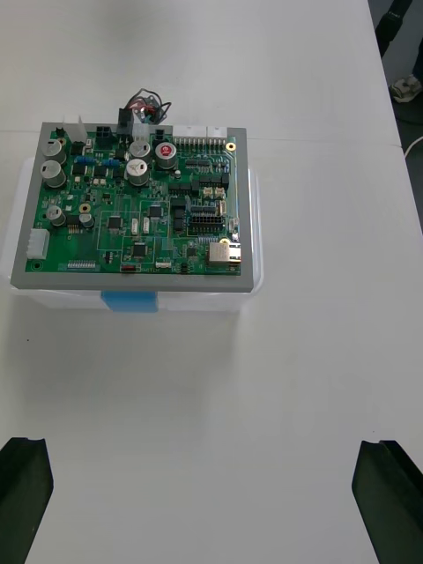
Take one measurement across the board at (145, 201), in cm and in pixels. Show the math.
Physical span: about 17.0 cm
Edge pixels: (38, 199), (238, 203)
Span in pixels = sqrt((238 - 38)^2 + (203 - 199)^2) = 200 px
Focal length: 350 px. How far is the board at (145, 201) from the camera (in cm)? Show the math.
Depth = focal length * physical span / span in pixels = 350 * 17.0 / 200 = 29.8 cm
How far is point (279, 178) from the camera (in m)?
0.482
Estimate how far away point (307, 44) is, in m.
0.578
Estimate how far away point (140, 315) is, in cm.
41.1
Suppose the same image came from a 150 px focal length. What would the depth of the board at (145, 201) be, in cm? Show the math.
Depth = focal length * physical span / span in pixels = 150 * 17.0 / 200 = 12.8 cm
